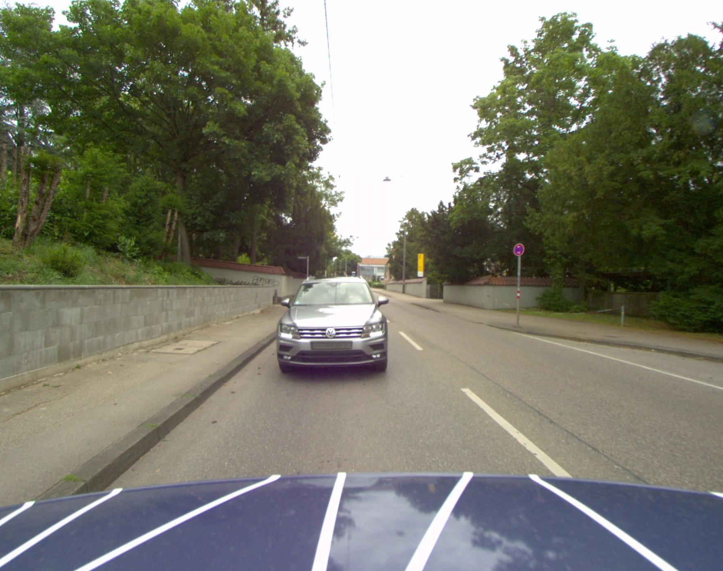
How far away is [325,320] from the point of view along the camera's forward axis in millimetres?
6044

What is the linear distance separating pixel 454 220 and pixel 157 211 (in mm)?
17322

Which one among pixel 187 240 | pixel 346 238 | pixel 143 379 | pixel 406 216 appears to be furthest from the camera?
pixel 406 216

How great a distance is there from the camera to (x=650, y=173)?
1211 cm

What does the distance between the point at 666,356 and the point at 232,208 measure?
17.0 meters

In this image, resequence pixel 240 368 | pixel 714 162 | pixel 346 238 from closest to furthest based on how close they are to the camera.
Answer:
pixel 240 368 → pixel 714 162 → pixel 346 238

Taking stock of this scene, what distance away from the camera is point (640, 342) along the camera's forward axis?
1123 centimetres

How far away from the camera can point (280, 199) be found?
17327mm

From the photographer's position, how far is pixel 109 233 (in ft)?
31.3

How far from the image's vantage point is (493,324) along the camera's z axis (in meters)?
15.7

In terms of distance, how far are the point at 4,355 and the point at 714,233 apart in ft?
56.2

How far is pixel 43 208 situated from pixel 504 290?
21.5 meters

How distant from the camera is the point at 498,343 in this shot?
34.2ft

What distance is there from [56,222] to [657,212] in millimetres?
19334

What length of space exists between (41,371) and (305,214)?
20.5 metres

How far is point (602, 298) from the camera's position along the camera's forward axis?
868 inches

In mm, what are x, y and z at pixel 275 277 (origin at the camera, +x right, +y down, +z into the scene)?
(-5450, -469, 22967)

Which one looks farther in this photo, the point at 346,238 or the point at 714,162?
the point at 346,238

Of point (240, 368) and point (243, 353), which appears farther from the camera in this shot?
point (243, 353)

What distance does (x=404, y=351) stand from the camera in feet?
28.6

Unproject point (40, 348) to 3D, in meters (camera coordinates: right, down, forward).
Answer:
(-4.17, 0.81, 4.62)

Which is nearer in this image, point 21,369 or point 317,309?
point 21,369

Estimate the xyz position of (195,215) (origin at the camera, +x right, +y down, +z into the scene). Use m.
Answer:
(-7.76, -3.26, 16.94)
